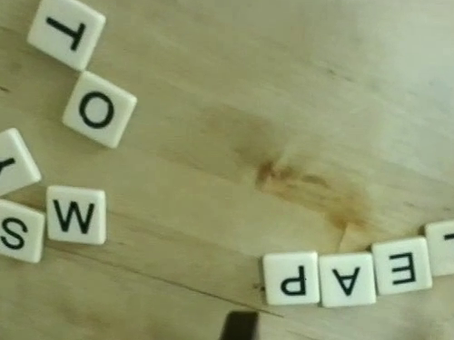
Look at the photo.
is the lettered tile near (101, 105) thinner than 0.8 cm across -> nope
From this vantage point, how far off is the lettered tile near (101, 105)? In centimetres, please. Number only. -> 21
